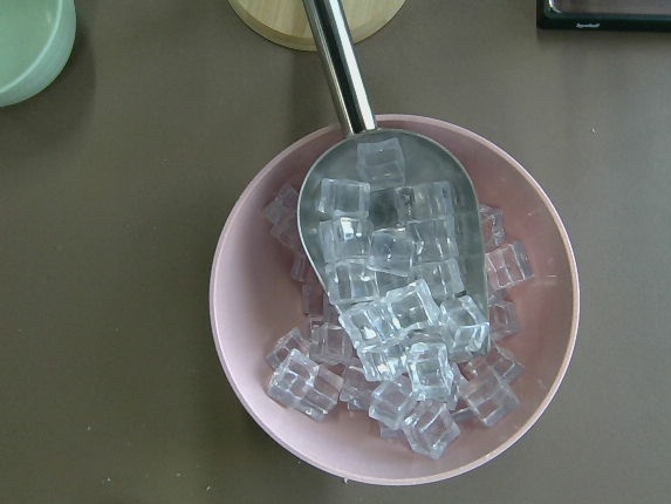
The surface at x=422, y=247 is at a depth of 0.30 m.
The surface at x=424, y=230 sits 0.30 m from the camera.
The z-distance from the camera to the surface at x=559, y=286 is 0.30 m.
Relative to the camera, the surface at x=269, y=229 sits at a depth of 0.34 m.
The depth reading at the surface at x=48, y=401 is 0.40 m.
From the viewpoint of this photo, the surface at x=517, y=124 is 0.39 m away.
